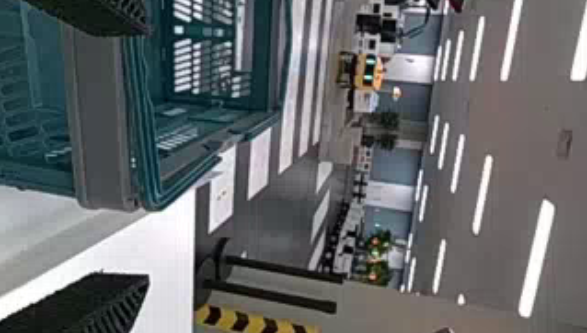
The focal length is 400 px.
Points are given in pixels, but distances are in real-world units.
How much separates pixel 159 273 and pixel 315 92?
5150mm

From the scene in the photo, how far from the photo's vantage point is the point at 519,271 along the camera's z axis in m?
4.32

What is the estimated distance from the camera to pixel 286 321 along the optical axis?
2.55m

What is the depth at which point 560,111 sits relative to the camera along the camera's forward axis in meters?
3.82

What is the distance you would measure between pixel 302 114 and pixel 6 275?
469.9 centimetres

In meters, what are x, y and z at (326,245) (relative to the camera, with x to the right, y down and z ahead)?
(0.791, 1.868, 9.503)

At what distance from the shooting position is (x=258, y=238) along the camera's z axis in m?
3.84

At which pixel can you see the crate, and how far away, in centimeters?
(107,120), 21.0 centimeters

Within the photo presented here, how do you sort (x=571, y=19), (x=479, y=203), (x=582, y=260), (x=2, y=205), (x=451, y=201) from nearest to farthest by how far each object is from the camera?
(x=2, y=205) → (x=582, y=260) → (x=571, y=19) → (x=479, y=203) → (x=451, y=201)

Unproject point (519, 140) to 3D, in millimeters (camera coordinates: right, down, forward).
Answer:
(2802, -321, 4856)

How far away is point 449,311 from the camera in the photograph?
2842mm

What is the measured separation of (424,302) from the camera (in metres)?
2.94

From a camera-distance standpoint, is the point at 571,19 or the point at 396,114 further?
the point at 396,114

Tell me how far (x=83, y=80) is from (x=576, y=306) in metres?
3.88

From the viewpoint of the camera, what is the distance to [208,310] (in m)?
2.62

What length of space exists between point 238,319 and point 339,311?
27.14 inches

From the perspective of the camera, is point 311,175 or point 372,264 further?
point 372,264

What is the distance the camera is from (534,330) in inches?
106.55
